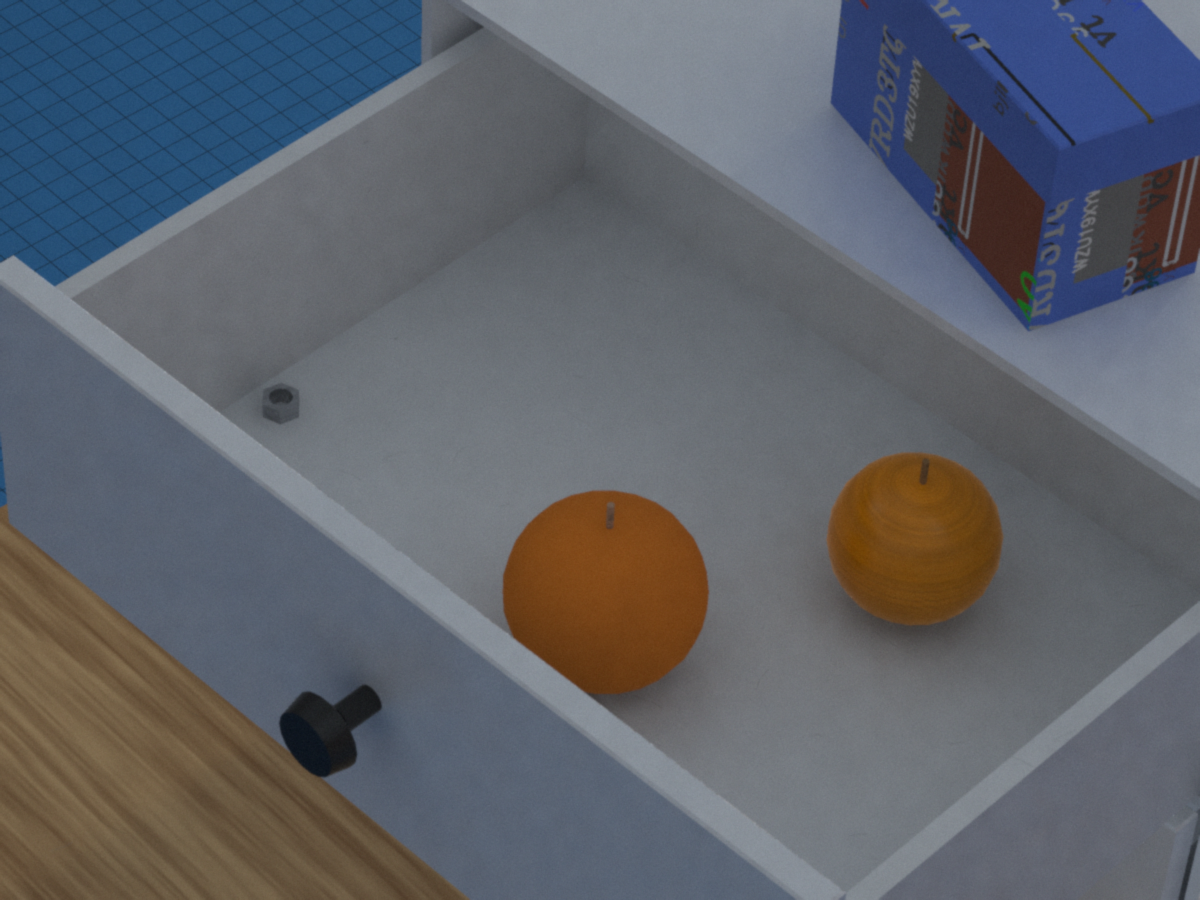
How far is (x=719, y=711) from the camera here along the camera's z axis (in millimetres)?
1292

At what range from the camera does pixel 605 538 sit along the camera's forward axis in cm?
125.9

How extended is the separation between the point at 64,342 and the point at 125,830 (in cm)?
39.2

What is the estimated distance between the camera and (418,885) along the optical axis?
5.148 feet

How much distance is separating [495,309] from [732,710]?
21.0 cm

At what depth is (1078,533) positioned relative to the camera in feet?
4.452

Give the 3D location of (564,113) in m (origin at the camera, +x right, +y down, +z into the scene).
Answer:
(-0.013, -0.126, 1.445)

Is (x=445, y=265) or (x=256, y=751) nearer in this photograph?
(x=445, y=265)

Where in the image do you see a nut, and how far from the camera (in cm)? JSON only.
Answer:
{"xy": [277, 396], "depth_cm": 138.4}

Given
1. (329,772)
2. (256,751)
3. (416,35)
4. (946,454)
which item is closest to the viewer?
(329,772)

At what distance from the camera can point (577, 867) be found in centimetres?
117.1

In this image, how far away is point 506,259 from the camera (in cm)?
144.5

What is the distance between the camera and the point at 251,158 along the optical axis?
295.3 centimetres

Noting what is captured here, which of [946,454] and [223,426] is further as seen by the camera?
[946,454]

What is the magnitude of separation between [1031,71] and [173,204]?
1.759 m

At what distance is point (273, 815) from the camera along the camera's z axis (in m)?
1.592

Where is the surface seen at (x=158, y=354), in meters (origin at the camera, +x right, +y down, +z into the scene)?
(-0.153, -0.033, 1.335)

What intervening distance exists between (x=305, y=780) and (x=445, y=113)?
13.60 inches
